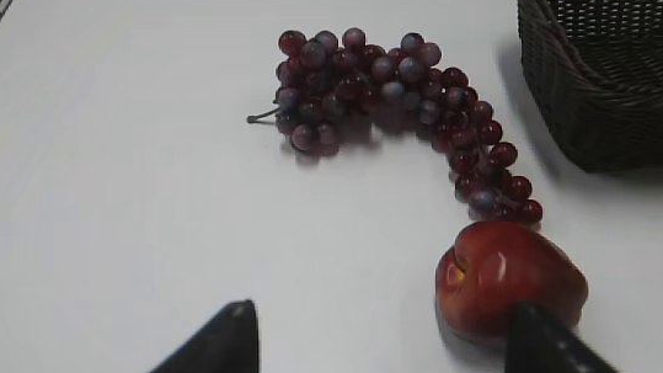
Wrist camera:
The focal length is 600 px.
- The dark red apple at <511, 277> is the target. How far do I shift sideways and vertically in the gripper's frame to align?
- Right 7.2 centimetres, down 8.9 centimetres.
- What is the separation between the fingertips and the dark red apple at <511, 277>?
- Around 22.0 centimetres.
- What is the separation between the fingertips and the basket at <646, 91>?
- Around 32.1 centimetres.
